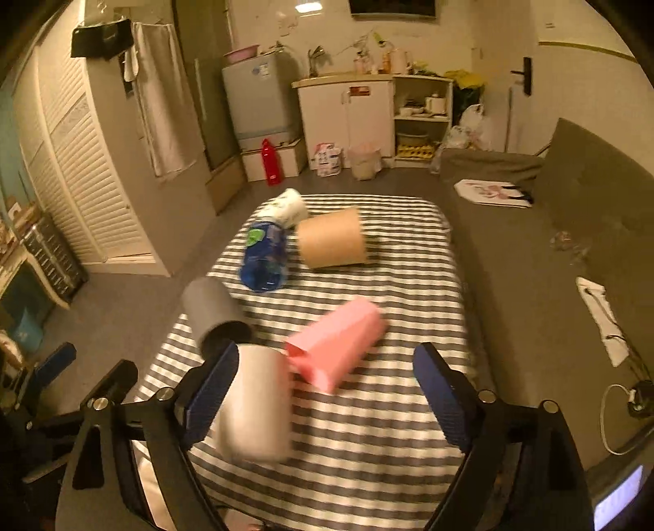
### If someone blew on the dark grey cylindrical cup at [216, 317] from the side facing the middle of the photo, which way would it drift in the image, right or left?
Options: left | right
left

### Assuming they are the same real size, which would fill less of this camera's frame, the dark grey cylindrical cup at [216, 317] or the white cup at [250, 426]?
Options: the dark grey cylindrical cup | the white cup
the dark grey cylindrical cup

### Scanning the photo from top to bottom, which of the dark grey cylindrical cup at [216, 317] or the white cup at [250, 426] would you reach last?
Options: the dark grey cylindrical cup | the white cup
the white cup

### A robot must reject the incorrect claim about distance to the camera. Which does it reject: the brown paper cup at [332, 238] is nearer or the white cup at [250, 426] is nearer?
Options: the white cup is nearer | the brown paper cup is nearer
the brown paper cup is nearer

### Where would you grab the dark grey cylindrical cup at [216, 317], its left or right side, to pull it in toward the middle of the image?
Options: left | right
right

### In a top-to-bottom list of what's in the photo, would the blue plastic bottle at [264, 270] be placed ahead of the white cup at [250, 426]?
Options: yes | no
yes

